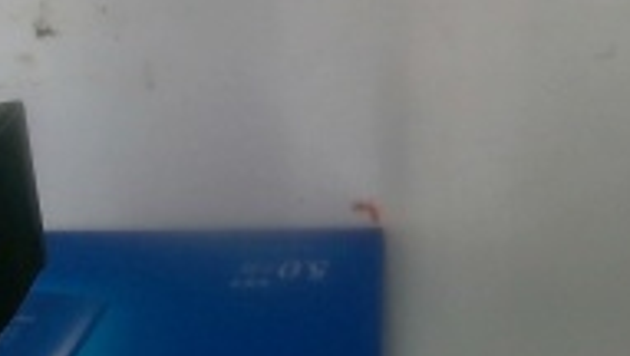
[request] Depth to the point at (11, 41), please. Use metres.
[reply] 0.257 metres
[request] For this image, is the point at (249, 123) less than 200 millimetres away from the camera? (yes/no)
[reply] no
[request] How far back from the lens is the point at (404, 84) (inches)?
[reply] 9.9 inches
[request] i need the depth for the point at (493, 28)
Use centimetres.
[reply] 23.8 centimetres
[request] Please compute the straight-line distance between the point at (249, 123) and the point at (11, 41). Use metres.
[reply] 0.092 metres
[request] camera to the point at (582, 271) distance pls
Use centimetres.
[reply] 27.9 centimetres
